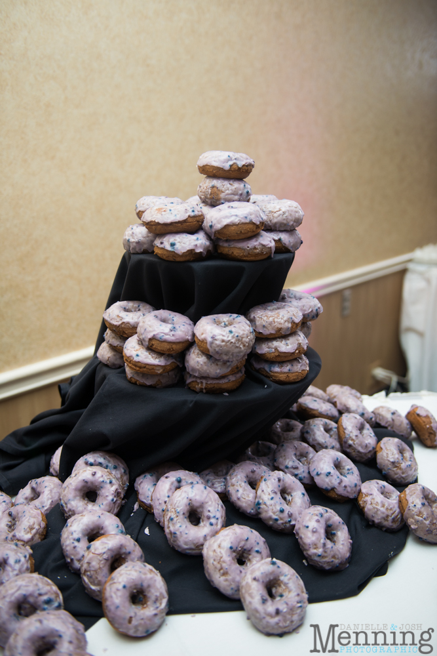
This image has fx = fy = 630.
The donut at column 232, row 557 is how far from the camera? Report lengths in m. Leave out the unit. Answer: 0.797
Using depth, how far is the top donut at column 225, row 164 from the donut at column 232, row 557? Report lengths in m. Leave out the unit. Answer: 0.545
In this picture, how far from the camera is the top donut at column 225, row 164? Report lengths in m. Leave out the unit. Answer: 0.918
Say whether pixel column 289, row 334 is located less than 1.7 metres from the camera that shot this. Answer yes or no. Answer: Yes.
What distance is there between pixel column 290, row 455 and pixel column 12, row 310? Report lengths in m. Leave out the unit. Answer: 0.641
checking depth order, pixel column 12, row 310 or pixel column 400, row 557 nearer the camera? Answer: pixel column 400, row 557
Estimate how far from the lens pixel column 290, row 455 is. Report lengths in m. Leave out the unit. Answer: 0.984
